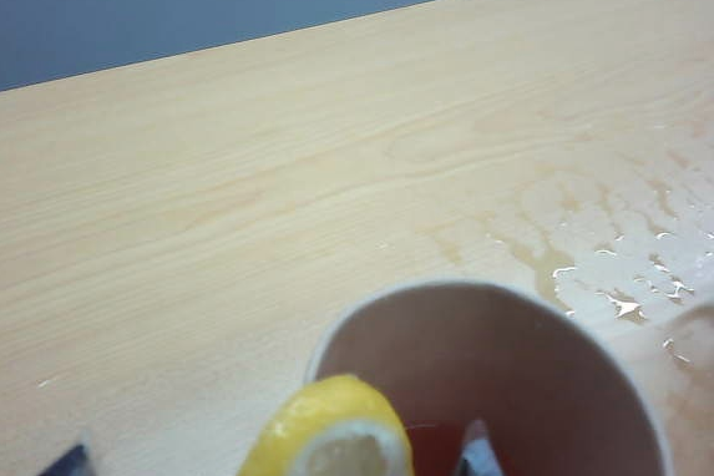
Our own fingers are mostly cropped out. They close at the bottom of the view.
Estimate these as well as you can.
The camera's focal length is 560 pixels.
[request] Robot self-check: advance 9.6 centimeters in gripper direction; still short of the paper cup near (x=457, y=353)?
1. No
2. Yes
[reply] 1
[request] Which way must you shift to be aligned with the paper cup near (x=457, y=353): left or right?
1. left
2. right
[reply] 2
[request] Tell me the distance from the viewpoint to the yellow lemon slice near (x=328, y=467).
1. 4.9 centimeters
2. 10.2 centimeters
3. 7.1 centimeters
4. 14.7 centimeters
[reply] 2
[request] How far should the hand move laterally to line up with the yellow lemon slice near (x=328, y=467)?
[reply] Right by 1.0 centimeters
